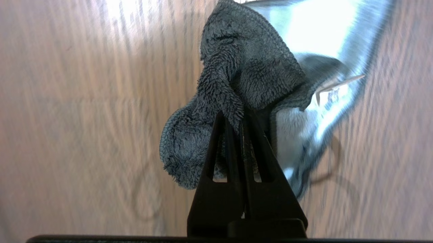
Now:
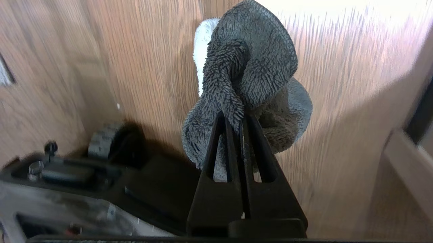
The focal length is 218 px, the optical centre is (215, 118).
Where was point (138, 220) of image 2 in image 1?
out of view
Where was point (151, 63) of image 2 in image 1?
out of view
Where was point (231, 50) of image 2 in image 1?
moved
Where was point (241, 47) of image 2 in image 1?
moved
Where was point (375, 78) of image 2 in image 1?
out of view
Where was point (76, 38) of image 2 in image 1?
out of view
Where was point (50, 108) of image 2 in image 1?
out of view
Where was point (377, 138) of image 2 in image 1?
out of view
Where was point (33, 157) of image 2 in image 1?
out of view
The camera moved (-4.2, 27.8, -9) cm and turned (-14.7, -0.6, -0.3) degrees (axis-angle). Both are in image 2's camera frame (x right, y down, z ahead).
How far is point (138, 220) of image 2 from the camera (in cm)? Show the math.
Same point in image 1: out of view, so can't triangulate
Depth by eye ≈ 33.2 cm
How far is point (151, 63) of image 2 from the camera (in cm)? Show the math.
Same point in image 1: out of view, so can't triangulate
Depth by eye ≈ 45.6 cm
